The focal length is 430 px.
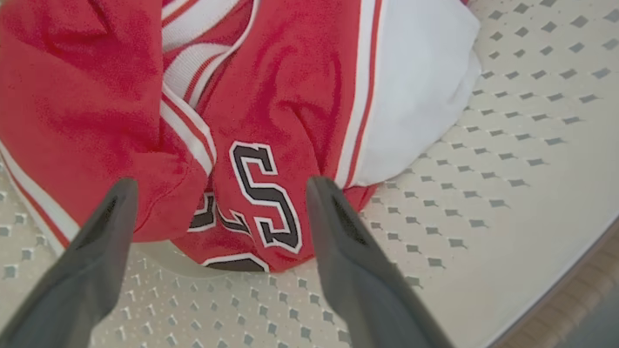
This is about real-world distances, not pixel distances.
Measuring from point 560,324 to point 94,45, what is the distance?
0.685 feet

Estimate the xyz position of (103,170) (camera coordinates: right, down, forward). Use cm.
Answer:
(-9.1, -0.1, 17.6)

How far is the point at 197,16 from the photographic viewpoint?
0.201 meters

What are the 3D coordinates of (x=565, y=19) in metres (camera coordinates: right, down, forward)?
(0.113, -0.070, 0.212)

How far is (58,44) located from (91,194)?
68mm

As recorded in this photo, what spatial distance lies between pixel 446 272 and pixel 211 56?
147 millimetres

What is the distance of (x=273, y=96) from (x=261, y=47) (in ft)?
0.081

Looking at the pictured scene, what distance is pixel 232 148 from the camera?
8.17 inches

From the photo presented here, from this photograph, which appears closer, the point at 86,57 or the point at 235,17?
the point at 86,57

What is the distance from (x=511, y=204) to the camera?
0.211 meters

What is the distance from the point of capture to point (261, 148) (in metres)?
0.209

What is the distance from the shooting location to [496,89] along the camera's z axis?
0.238 metres

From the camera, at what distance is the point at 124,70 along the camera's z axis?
0.579 feet

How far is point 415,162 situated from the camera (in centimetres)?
25.4

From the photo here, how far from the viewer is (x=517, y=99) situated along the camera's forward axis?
0.755ft

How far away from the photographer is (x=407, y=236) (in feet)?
0.760

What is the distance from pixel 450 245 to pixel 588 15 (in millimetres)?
116

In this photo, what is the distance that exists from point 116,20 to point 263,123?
0.083 metres

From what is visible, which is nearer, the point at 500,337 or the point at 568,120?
the point at 500,337

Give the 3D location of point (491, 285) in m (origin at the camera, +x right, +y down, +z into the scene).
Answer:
(0.071, 0.044, 0.191)
